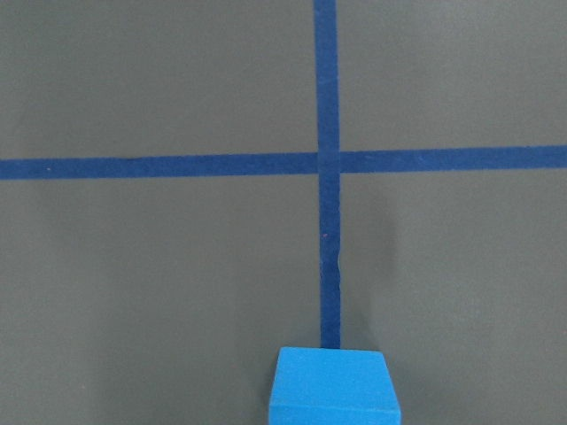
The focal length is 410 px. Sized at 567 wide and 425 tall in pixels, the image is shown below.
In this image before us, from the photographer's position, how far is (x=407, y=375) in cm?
21.3

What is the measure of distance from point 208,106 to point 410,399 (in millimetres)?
185

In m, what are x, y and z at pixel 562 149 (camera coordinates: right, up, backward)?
(0.133, 0.030, -0.194)

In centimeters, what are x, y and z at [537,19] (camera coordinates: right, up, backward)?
(11.8, 8.9, -18.9)

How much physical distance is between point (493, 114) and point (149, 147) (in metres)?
0.172

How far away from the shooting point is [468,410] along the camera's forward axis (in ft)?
0.697

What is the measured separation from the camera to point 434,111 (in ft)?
0.648

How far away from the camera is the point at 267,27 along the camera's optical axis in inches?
7.87

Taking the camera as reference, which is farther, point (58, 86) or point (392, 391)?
point (58, 86)

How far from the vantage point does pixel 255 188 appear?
20.9 cm

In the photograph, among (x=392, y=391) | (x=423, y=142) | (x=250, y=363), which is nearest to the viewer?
(x=392, y=391)

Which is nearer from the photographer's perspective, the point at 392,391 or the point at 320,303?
the point at 392,391

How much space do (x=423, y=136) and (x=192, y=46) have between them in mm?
123

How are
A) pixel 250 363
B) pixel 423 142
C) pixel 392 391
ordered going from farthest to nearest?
pixel 250 363
pixel 423 142
pixel 392 391

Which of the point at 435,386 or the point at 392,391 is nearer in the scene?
the point at 392,391

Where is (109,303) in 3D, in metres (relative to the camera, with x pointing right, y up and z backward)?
(-0.095, -0.050, -0.223)

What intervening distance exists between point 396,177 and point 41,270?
0.647 feet

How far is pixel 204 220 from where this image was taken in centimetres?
21.4

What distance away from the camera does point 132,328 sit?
8.81 inches

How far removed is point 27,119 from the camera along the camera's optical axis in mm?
216

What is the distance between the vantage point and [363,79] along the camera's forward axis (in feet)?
0.652

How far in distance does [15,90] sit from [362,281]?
208mm

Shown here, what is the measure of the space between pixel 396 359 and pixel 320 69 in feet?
0.501
